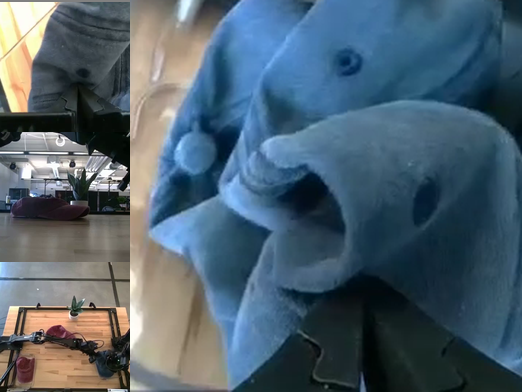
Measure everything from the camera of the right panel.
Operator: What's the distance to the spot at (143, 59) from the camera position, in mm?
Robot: ~228 mm.
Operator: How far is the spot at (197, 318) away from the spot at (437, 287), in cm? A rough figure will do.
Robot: ~11 cm.
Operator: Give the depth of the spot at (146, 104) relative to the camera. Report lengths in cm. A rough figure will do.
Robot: ~22 cm.
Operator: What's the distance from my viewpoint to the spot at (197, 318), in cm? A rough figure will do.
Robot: ~18 cm.
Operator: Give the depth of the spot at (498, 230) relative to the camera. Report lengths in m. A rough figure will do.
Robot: ~0.11 m.
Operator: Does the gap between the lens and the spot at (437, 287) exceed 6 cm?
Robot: Yes.
